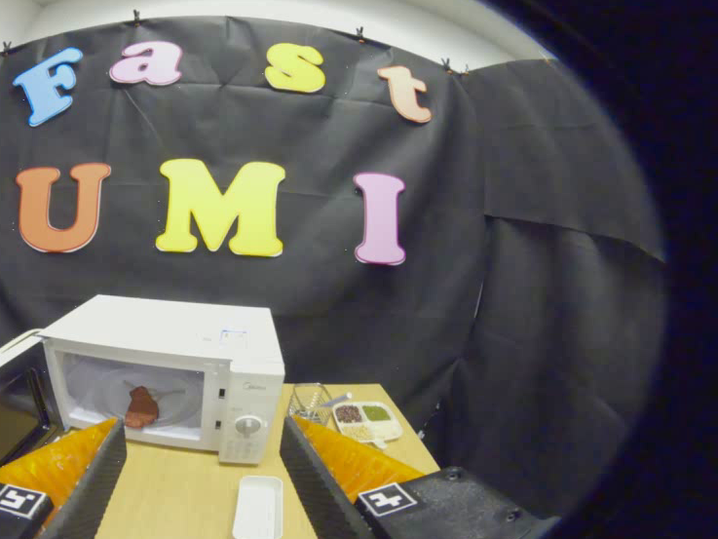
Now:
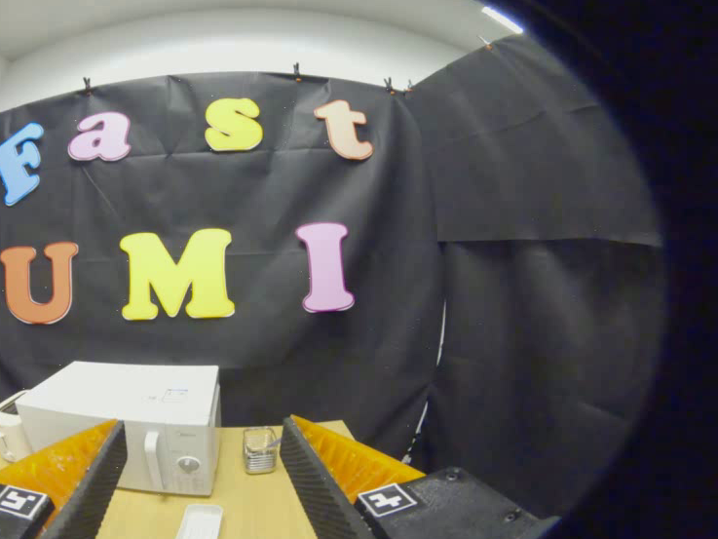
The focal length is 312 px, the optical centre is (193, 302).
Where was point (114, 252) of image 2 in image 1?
[152, 177]
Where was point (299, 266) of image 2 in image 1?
[354, 213]
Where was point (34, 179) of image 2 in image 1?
[66, 100]
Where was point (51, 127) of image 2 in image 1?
[91, 52]
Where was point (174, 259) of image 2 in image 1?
[221, 189]
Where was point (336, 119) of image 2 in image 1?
[398, 82]
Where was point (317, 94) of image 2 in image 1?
[378, 57]
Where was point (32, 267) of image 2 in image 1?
[54, 189]
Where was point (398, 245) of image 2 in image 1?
[448, 211]
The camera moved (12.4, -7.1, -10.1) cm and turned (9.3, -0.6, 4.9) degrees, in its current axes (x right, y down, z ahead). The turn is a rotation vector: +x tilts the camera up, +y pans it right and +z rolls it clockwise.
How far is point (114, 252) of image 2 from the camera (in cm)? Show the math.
Same point in image 1: (152, 177)
Lens distortion: too large to triangulate
Estimated depth ≈ 98.5 cm
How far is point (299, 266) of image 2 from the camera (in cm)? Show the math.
Same point in image 1: (354, 213)
Lens distortion: too large to triangulate
Estimated depth ≈ 90.5 cm
